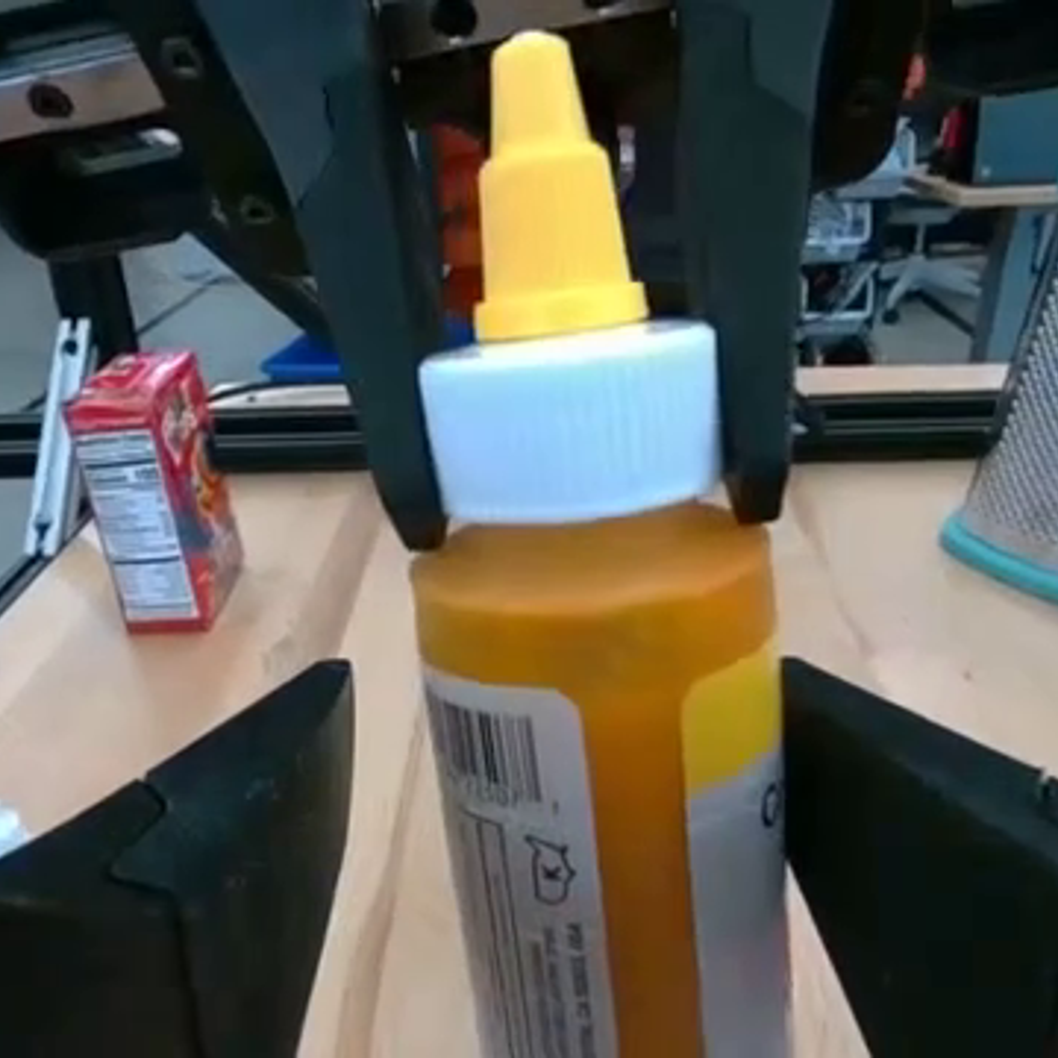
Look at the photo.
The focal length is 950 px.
Taking its longest dimension, the red carton at column 139, row 415 measures about 13.3 cm.
The red carton at column 139, row 415 is roughly 6.3 cm across.
Lengthwise, the white cap at column 568, row 415 comes in at around 2.5 cm.
For the white cap at column 568, row 415, the width is 1.5 cm.
Between the red carton at column 139, row 415 and the white cap at column 568, row 415, the more distant from the lens is the red carton.
